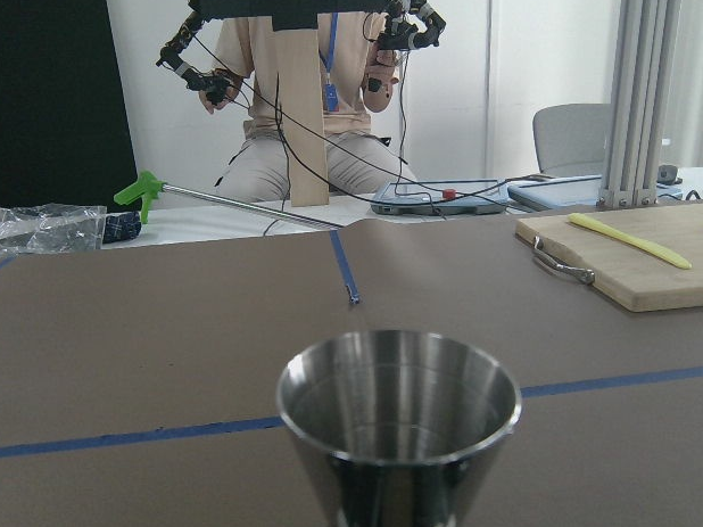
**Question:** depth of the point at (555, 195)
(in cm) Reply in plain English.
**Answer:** As far as I can tell, the point at (555, 195) is 112.1 cm from the camera.

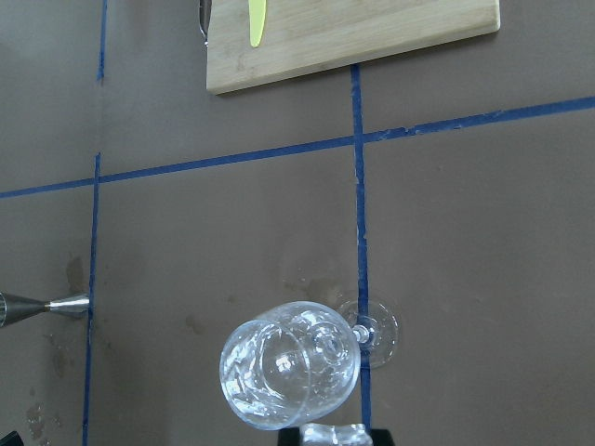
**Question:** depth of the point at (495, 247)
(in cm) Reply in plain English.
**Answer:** As far as I can tell, the point at (495, 247) is 38.4 cm from the camera.

